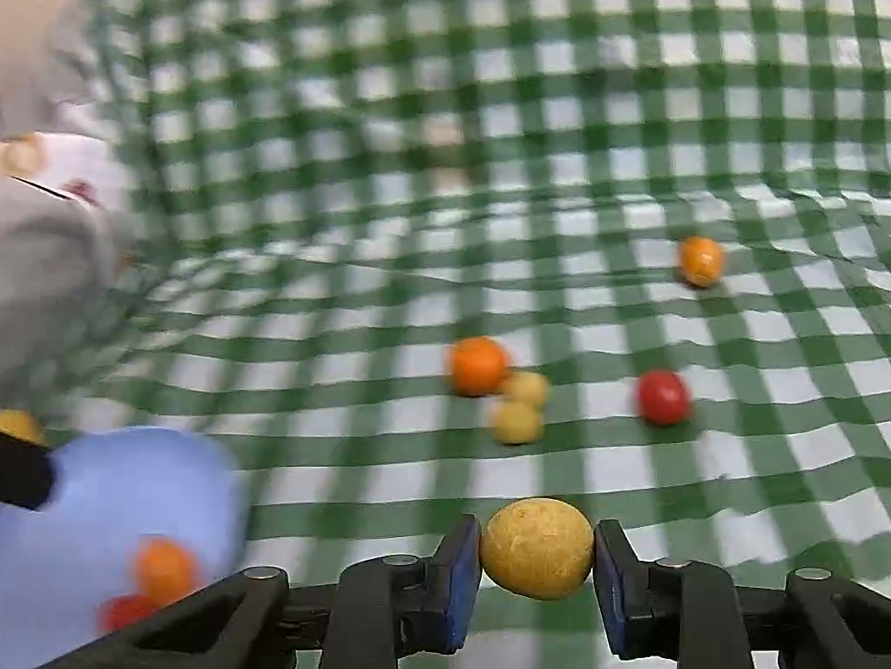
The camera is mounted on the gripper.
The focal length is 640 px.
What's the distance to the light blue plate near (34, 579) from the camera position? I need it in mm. 275 mm
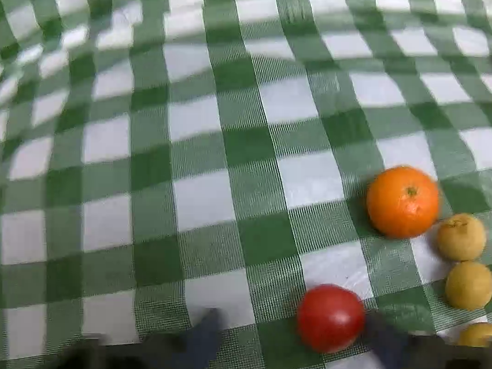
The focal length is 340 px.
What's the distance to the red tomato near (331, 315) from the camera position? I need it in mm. 144 mm
